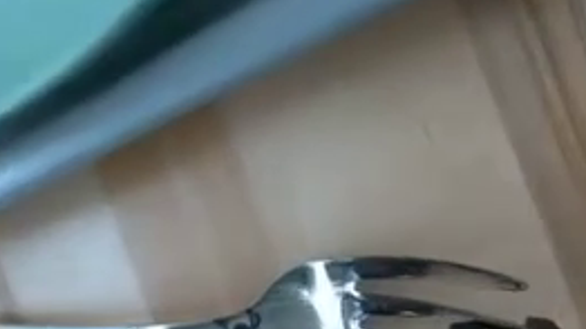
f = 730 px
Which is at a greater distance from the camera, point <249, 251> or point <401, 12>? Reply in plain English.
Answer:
Point <249, 251> lies farther out.
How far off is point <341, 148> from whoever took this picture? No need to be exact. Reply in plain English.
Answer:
Approximately 0.15 m.
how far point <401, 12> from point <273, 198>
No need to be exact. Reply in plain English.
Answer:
Best guess: 0.05 m.
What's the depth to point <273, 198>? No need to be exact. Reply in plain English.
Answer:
Roughly 0.16 m from the viewpoint.
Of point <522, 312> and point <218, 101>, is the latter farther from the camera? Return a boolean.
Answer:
True
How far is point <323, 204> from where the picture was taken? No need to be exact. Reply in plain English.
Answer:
Point <323, 204> sits about 0.15 m away.
